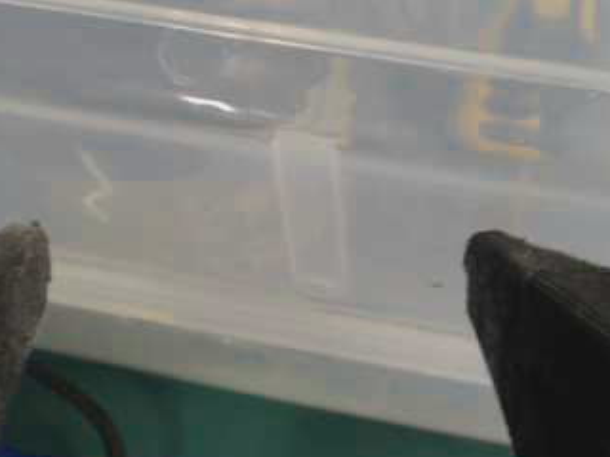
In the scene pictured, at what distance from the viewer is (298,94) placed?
0.17 meters

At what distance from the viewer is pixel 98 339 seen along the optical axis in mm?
260

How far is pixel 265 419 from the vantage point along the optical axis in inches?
11.31

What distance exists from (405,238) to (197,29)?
4.8cm

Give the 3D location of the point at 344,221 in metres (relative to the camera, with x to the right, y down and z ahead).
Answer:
(0.006, -0.001, 0.192)

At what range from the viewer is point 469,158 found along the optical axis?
0.17m

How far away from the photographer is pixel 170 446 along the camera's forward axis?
0.28 meters

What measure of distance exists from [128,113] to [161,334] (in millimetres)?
69

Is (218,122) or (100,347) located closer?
(218,122)

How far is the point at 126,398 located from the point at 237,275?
8.3 centimetres

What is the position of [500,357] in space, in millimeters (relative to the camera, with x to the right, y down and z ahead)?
(24, 16, 151)

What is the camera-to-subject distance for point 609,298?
126mm

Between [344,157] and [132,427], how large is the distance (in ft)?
0.44

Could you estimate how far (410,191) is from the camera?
18.0 cm

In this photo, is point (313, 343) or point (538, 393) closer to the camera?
point (538, 393)

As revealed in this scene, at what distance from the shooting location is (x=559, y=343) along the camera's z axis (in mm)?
128

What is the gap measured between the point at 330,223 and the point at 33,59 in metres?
0.05

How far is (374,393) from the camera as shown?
0.25m

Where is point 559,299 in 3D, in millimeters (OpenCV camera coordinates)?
(26, 7, 128)

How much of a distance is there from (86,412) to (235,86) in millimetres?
131

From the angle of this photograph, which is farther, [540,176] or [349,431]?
[349,431]
